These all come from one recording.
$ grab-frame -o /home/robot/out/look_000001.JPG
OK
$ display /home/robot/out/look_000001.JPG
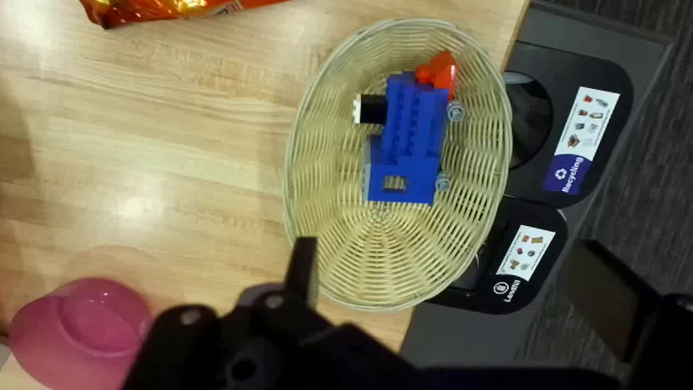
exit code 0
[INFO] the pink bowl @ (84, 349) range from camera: 470mm
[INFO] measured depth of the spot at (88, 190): 405mm
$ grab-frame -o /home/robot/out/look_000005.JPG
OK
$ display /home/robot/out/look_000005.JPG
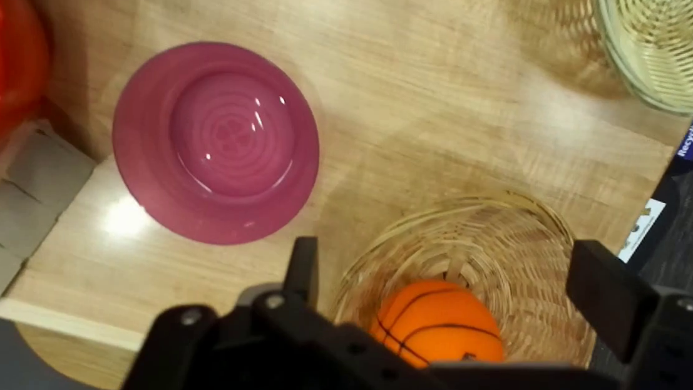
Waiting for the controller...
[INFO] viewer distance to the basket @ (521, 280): 327mm
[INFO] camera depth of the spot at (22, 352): 1588mm
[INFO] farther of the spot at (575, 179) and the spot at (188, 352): the spot at (575, 179)
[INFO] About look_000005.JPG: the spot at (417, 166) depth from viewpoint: 325mm
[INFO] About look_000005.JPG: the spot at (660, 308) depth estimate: 110mm
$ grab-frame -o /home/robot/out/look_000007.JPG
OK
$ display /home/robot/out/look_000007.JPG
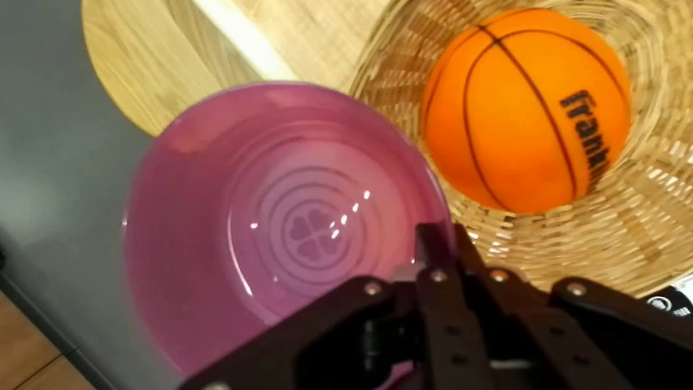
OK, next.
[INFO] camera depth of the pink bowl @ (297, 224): 187mm
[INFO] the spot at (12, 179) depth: 2017mm
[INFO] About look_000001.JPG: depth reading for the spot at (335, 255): 396mm
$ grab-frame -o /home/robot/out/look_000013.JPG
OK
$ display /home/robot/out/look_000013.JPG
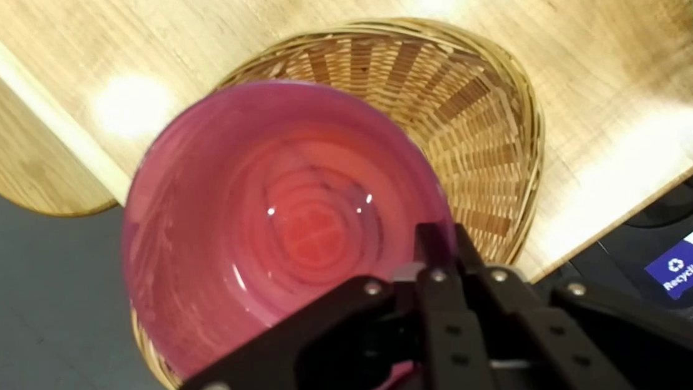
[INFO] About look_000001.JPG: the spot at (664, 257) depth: 1611mm
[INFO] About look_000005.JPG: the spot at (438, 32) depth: 299mm
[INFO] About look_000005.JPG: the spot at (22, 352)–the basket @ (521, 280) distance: 1824mm
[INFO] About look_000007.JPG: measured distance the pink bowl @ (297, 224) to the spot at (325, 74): 132mm
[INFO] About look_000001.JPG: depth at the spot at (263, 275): 437mm
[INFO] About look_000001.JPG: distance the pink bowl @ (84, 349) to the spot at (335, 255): 286mm
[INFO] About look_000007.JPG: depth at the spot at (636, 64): 224mm
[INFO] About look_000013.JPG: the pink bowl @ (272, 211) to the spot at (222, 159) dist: 29mm
